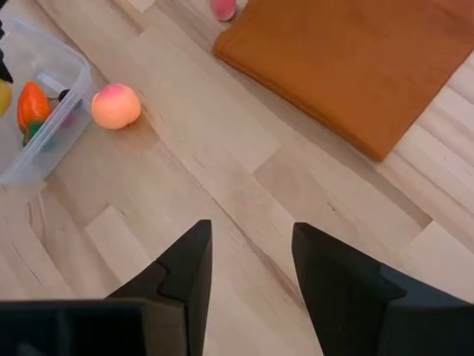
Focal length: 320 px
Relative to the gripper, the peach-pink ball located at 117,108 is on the left.
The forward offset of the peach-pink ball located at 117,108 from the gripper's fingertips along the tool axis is 25.9 cm.
